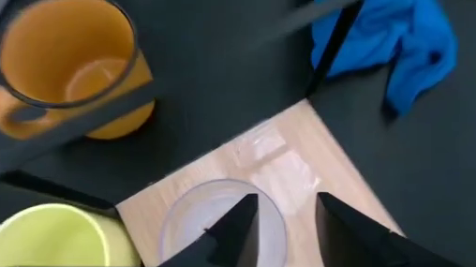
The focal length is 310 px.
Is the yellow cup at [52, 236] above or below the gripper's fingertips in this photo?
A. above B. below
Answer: B
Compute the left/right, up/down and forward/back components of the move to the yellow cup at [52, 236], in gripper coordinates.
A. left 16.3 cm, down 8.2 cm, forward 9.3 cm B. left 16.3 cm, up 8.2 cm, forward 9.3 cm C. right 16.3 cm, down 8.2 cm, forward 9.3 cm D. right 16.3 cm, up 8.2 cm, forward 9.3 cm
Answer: A
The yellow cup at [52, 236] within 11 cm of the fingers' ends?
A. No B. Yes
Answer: A
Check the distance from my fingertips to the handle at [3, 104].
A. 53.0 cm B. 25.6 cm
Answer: B
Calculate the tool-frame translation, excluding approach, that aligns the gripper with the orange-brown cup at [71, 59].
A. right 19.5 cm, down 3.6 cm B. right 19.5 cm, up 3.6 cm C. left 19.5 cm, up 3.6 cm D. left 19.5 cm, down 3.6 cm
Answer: C
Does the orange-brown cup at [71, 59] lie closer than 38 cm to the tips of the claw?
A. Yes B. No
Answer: A
